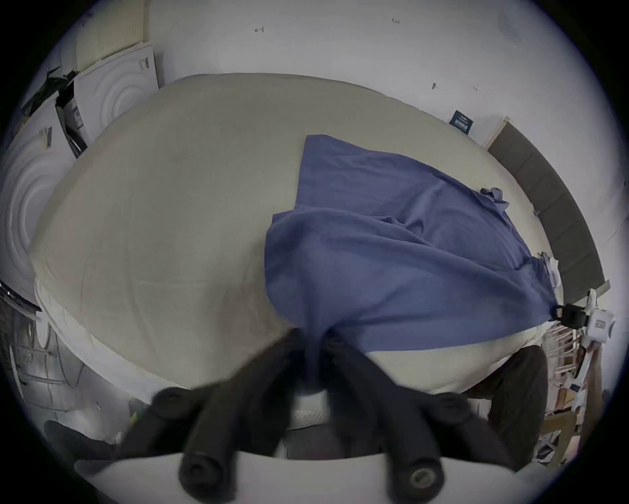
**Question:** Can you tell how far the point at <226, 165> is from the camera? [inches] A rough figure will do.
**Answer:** 9

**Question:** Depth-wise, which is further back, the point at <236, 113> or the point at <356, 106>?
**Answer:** point at <356, 106>

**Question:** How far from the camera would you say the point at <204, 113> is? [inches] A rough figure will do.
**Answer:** 12

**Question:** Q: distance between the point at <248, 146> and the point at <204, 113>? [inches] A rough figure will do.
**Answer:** 9

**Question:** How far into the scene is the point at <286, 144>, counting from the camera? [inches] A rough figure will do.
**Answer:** 11

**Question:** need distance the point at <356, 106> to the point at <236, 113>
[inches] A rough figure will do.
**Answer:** 14

